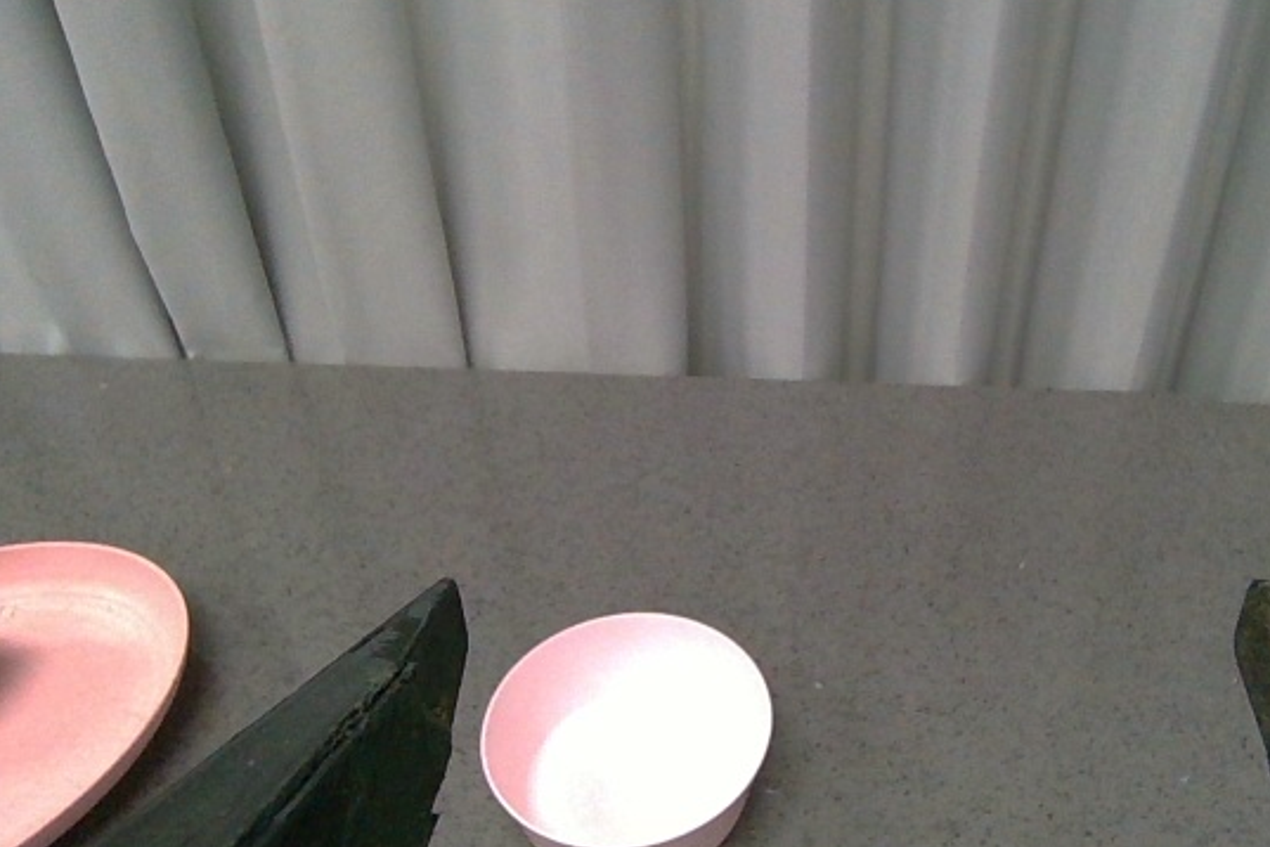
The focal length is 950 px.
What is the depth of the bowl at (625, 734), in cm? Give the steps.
Real span ~ 12.2 cm
Edges: (530, 841), (729, 642)
Span in pixels = sqrt((729 - 530)**2 + (841 - 642)**2) = 281 px
Distance = focal length * real span / span in pixels = 950 * 12.2 / 281 = 41.2 cm
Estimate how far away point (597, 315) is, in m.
0.726
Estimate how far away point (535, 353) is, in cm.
75.7
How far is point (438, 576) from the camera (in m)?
0.543
